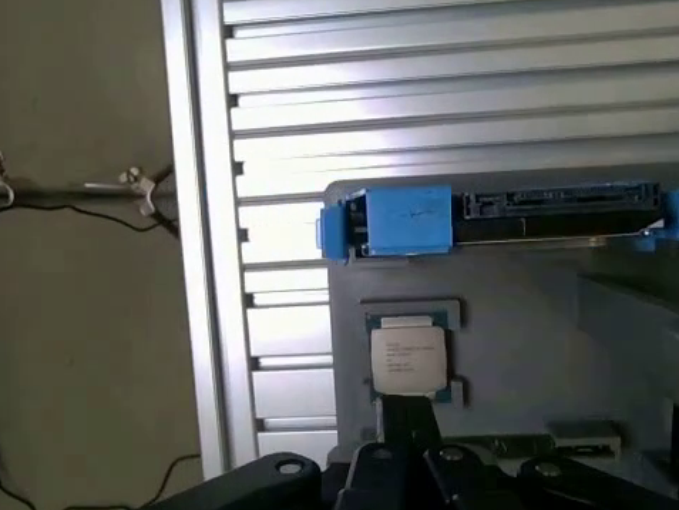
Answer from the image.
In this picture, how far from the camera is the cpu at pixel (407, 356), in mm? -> 315 mm
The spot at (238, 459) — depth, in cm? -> 35.3 cm
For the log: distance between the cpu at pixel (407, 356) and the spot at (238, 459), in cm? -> 13.0 cm
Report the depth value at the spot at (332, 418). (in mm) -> 345 mm
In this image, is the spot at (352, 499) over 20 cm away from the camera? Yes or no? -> no
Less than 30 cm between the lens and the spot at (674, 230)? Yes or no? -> yes
